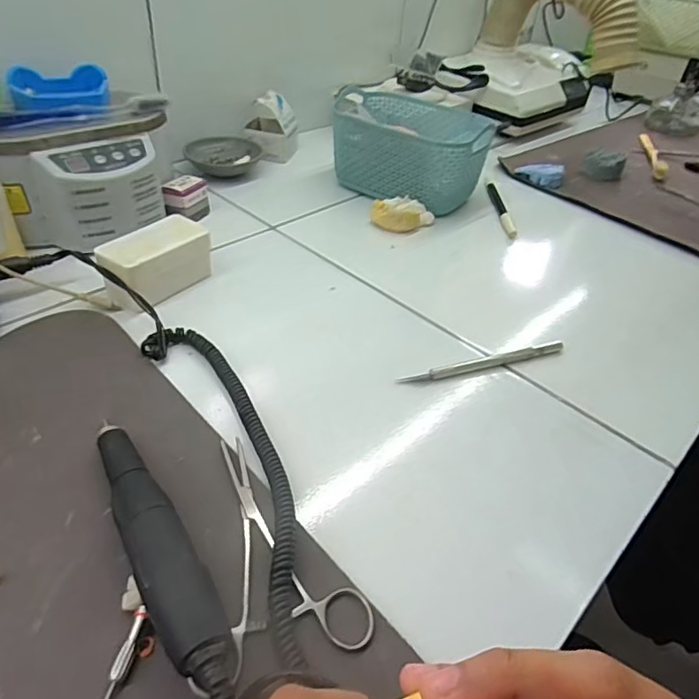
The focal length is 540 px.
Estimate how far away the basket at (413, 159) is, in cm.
60.9
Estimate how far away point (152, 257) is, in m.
0.420
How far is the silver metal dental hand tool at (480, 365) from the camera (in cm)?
40.5
